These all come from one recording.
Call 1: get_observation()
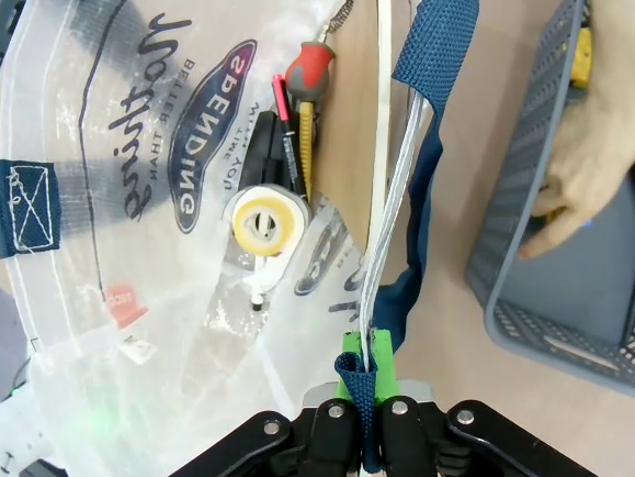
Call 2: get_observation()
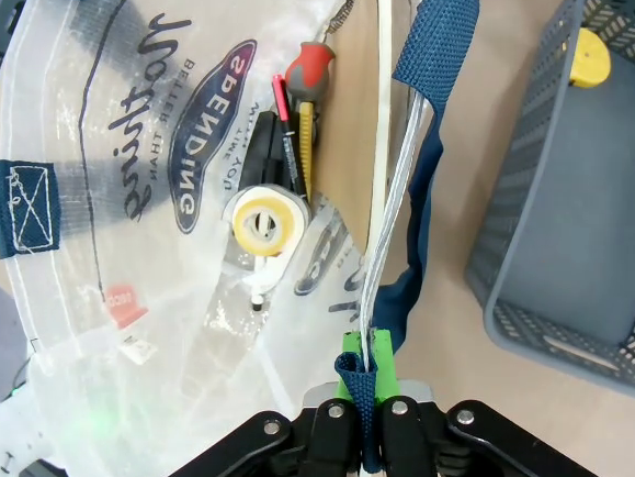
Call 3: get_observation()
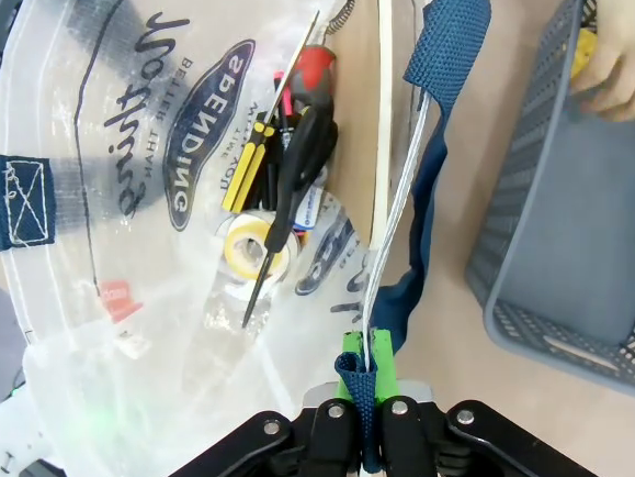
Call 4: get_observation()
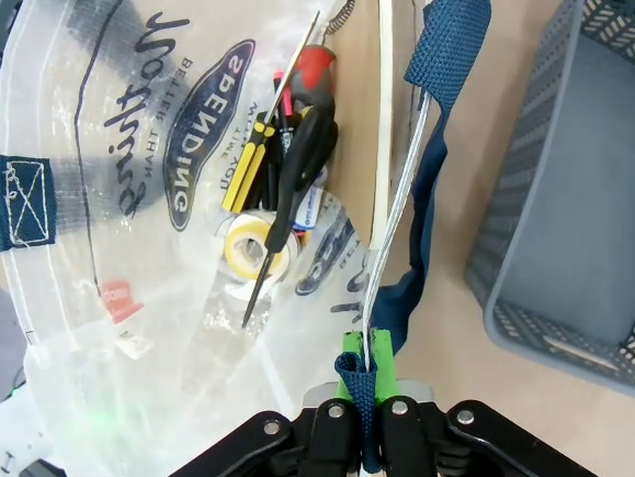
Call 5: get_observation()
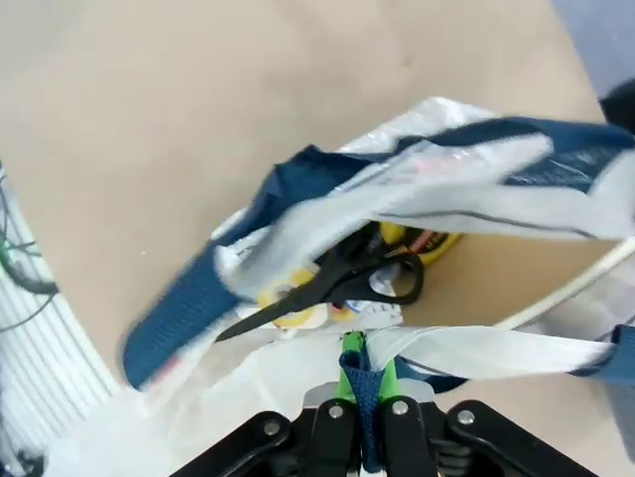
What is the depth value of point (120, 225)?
342 millimeters
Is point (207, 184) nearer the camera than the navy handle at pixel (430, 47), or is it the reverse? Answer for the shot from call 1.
The navy handle at pixel (430, 47)
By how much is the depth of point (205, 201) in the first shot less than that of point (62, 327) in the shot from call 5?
159 millimeters
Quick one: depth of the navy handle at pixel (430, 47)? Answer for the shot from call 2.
99 millimeters
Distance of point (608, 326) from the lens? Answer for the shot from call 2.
336 millimeters
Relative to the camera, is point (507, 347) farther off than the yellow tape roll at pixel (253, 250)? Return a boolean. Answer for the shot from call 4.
False
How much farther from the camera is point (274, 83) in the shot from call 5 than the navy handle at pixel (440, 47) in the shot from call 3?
228 millimeters
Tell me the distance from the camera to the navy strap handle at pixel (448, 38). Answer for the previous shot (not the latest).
99 millimeters
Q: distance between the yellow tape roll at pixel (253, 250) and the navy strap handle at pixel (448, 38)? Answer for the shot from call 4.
254 millimeters
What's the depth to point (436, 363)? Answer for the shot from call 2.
364 millimeters
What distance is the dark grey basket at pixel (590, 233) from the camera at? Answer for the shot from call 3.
330 millimeters
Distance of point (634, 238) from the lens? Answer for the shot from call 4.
323 millimeters
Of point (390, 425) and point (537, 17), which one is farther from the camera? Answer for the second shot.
Point (537, 17)
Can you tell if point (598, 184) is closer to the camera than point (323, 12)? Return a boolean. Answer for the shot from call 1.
True
